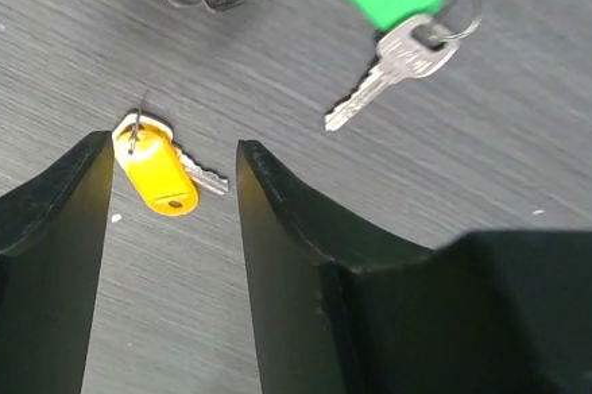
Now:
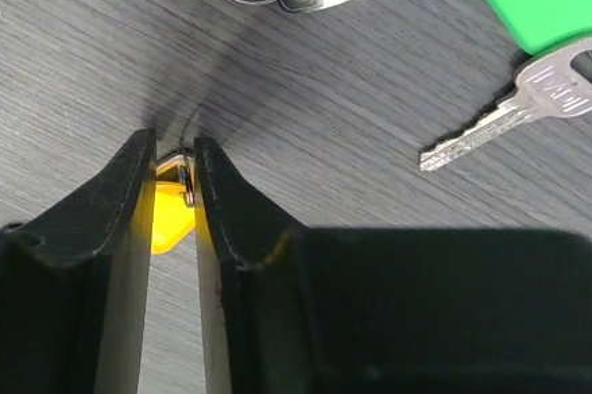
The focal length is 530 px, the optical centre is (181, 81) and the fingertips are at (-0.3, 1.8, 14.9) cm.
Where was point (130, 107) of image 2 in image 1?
[104, 96]
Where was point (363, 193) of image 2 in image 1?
[288, 155]
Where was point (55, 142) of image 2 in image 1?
[46, 132]
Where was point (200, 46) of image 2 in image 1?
[153, 42]
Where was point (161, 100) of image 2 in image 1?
[127, 88]
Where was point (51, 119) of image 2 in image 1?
[43, 111]
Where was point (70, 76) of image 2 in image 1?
[57, 73]
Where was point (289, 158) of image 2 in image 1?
[228, 129]
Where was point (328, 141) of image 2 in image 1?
[256, 112]
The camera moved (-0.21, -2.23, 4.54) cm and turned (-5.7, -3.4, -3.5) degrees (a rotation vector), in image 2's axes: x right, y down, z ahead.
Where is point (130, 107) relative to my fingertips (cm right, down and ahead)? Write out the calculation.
Same point in image 1: (104, 96)
Lens distortion: small
Corrected for the turn = (104, 96) rotated by (5.7, 3.4, 3.5) degrees = (137, 40)
Shift in y = 40 - 107 = -67 px
Pixels from centre = 40 - 81 = -41 px
Depth = (focal length * move down - pixels from centre * move ahead) / shift = (530 * (-2.23) - (-41) * 4.54) / (-67) = (-1181.9 - (-186.14)) / (-67) = -995.76 / (-67) = 14.9 cm
Right of the camera = (x - centre x) * depth / focal length = (130 - 181) * 14.9 / 530 = -1.4 cm
Down from the camera = (y - centre y) * depth / focal length = (107 - 81) * 14.9 / 530 = 0.7 cm
From the fingertips = (right, down, depth) - fingertips = (-1.4, 0.7, 14.9) - (-0.3, 1.8, 14.9) = (-1.1, -1.1, 0.0) cm
Between the fingers? maybe
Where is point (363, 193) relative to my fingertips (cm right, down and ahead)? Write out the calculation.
Same point in image 1: (288, 155)
Lens distortion: small
Corrected for the turn = (288, 155) rotated by (5.7, 3.4, 3.5) degrees = (317, 110)
Shift in y = 110 - 193 = -83 px
Pixels from centre = 110 - 81 = 29 px
Depth = (focal length * move down - pixels from centre * move ahead) / shift = (530 * (-2.23) - 29 * 4.54) / (-83) = (-1181.9 - 131.66) / (-83) = -1313.56 / (-83) = 15.8 cm
Right of the camera = (x - centre x) * depth / focal length = (363 - 181) * 15.8 / 530 = 5.4 cm
Down from the camera = (y - centre y) * depth / focal length = (193 - 81) * 15.8 / 530 = 3.3 cm
From the fingertips = (right, down, depth) - fingertips = (5.4, 3.3, 15.8) - (-0.3, 1.8, 14.9) = (5.7, 1.5, 0.9) cm
Between the fingers? no
